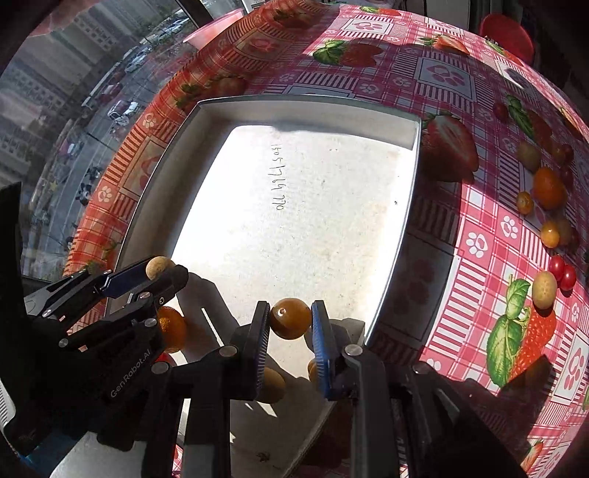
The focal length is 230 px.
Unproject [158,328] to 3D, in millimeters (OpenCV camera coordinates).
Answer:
(-66, 39, 96)

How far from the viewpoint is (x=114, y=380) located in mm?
61

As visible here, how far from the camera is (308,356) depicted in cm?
13.7

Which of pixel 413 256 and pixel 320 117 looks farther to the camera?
pixel 320 117

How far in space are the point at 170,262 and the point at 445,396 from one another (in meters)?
0.18

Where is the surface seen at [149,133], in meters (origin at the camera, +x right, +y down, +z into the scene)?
(-0.157, -0.133, 0.195)

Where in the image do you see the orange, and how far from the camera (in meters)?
(171, 329), 0.141 meters

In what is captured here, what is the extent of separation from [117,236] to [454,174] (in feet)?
1.09

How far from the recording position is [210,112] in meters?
0.19

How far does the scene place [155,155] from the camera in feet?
0.68

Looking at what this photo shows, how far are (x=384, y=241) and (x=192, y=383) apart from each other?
0.13 meters

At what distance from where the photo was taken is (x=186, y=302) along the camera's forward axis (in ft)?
0.57

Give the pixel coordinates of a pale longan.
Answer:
(544,289)

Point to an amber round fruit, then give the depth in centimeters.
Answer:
(291,318), 11.3 centimeters

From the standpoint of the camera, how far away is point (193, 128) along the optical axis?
0.19 m

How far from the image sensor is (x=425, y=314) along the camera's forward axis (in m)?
0.12

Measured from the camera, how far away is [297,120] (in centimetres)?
17.4

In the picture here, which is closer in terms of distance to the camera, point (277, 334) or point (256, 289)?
point (277, 334)

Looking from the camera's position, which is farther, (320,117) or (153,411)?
(320,117)

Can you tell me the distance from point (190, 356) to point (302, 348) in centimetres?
9.6
